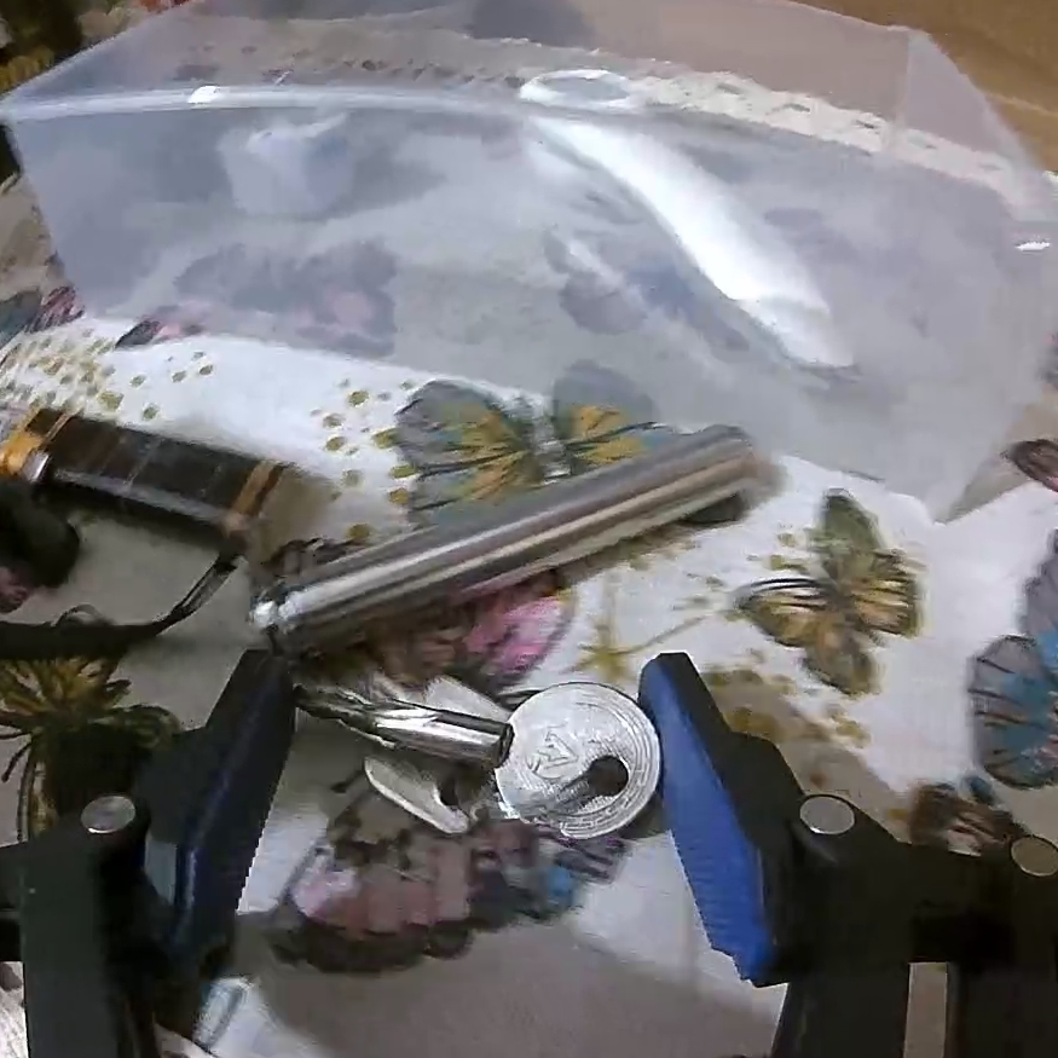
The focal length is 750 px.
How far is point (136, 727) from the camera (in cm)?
12.3
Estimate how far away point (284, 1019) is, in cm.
8.9
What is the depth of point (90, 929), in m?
0.055
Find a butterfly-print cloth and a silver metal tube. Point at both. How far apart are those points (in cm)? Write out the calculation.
Butterfly-print cloth: at (518, 994), depth ~ 9.2 cm
Silver metal tube: at (478, 551), depth ~ 13.3 cm
Difference in the image plane ~ 6.4 cm
Depth difference = 13.3 - 9.2 = 4.1 cm
Straight-line distance = sqrt(difference in the image plane**2 + depth difference**2) = sqrt(6.4**2 + 4.1**2) = 7.6 cm
